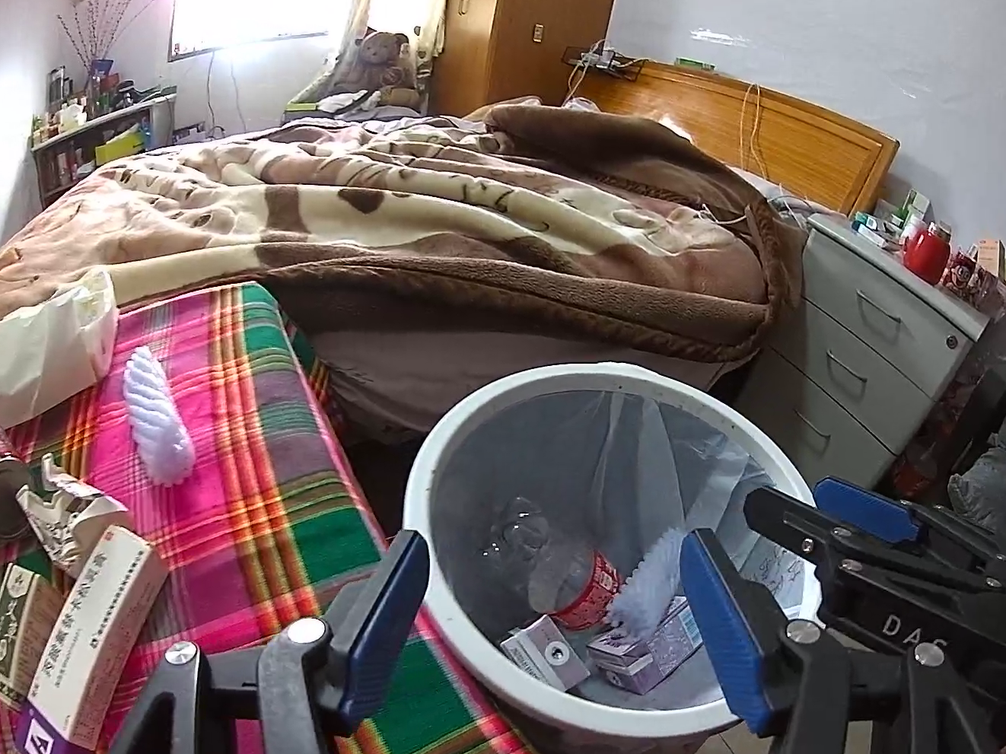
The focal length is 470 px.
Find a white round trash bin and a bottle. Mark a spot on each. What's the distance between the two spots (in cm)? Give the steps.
White round trash bin: at (620, 450), depth: about 34.3 cm
Bottle: at (565, 580), depth: about 28.4 cm
Gap in the image plane: about 9.0 cm
Depth gap = 34.3 - 28.4 = 5.9 cm
Distance = sqrt(gap in the image plane^2 + depth gap^2) = sqrt(9.0^2 + 5.9^2) = 10.8 cm
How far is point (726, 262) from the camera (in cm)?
72.0
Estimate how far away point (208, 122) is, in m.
1.517
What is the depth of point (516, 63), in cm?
152.0
